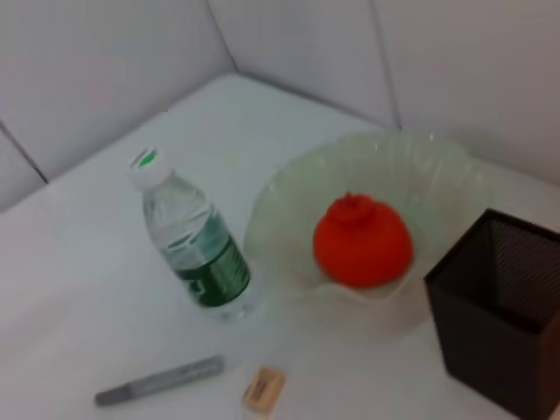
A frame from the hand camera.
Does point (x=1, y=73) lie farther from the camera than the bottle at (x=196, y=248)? yes
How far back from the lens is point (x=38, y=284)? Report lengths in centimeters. 62.0 cm
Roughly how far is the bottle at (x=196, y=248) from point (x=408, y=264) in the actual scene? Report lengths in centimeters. 18.5 cm
